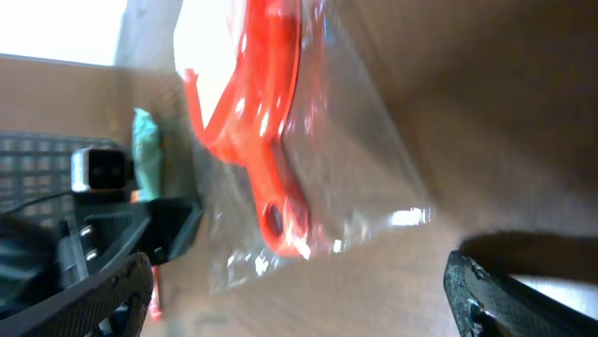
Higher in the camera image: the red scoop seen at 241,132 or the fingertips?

the red scoop seen at 241,132

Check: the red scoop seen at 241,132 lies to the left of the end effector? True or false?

true

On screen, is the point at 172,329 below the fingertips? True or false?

true

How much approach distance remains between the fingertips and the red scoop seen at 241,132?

0.101 m

